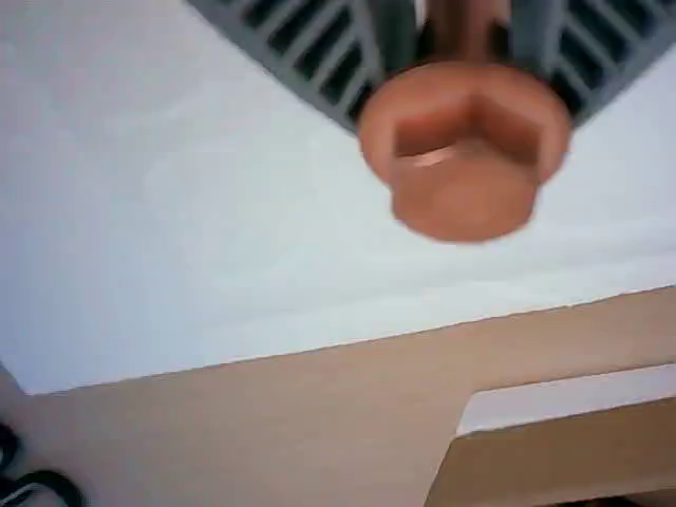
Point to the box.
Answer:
[560, 445]

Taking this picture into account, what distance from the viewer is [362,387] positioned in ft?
0.916
